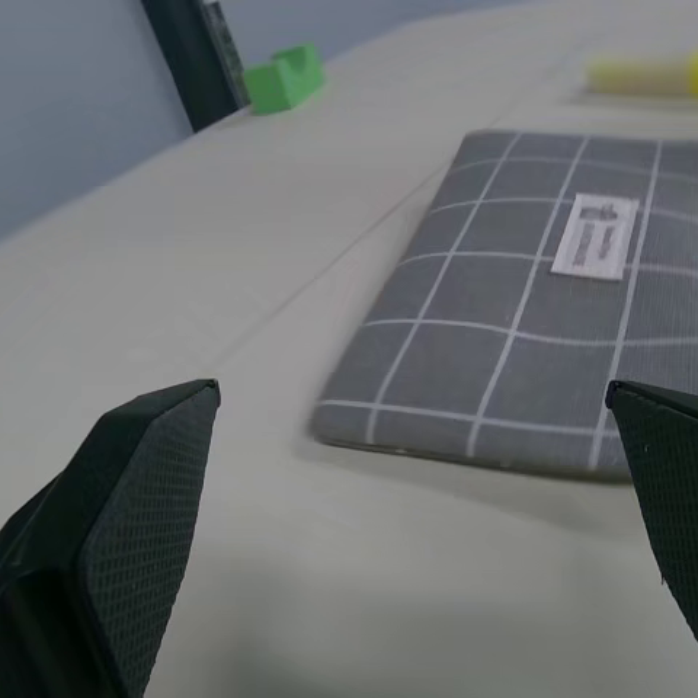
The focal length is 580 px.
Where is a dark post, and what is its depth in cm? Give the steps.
Pixel: (194, 60)
Edges: (168, 66), (232, 41)
Apparent size = √((232 − 168)² + (66 − 41)²) = 69 px
Physical size ≈ 10.9 cm
Depth = focal length × physical size / apparent size = 580 × 10.9 / 69 = 91.6 cm
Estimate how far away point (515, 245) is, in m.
0.23
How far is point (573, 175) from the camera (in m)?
0.25
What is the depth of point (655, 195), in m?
0.23
